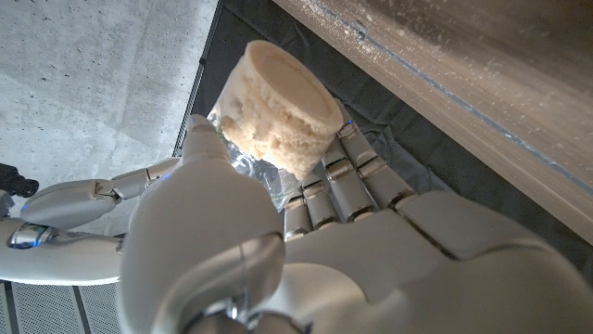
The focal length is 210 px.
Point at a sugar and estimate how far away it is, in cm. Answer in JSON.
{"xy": [277, 117], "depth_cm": 9.6}
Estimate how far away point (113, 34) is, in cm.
59.3
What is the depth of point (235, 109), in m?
0.100
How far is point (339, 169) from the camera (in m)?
0.112
